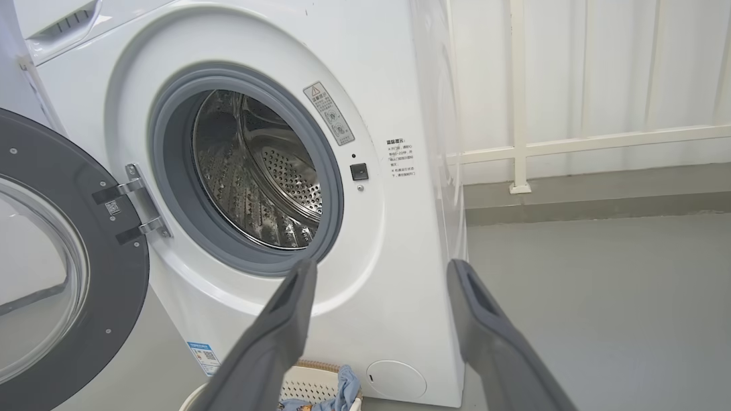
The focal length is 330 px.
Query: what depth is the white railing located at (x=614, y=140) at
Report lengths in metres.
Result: 0.987
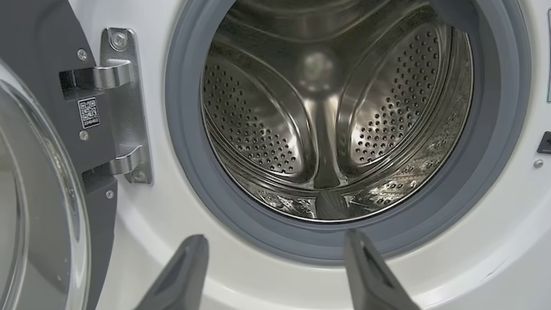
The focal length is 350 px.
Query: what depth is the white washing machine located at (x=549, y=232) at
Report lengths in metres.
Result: 0.329
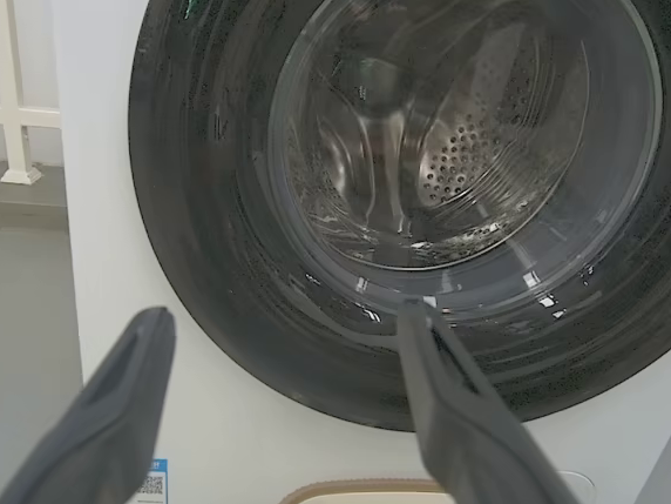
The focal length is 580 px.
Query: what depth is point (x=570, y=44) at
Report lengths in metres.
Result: 0.401
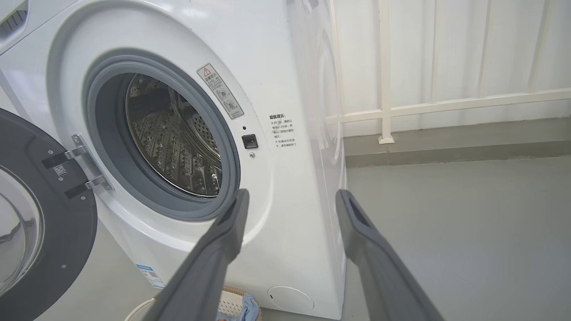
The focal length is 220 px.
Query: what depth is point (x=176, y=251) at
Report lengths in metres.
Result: 0.488
